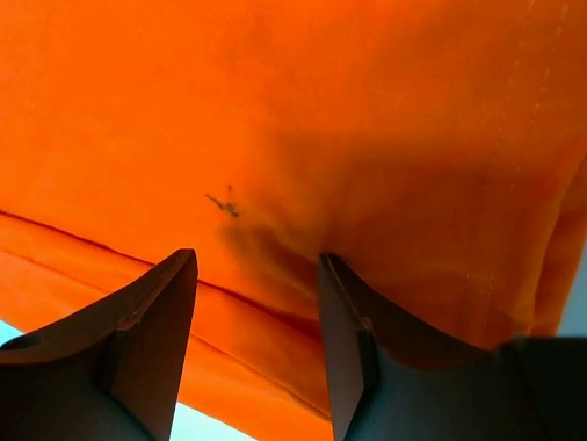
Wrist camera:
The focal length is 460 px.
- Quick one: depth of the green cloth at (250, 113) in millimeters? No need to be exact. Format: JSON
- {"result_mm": null}
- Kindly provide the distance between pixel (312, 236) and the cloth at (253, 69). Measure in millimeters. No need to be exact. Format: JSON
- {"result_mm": 53}
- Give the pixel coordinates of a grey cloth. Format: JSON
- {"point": null}
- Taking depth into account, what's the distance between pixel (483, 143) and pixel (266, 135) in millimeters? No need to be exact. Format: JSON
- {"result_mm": 58}
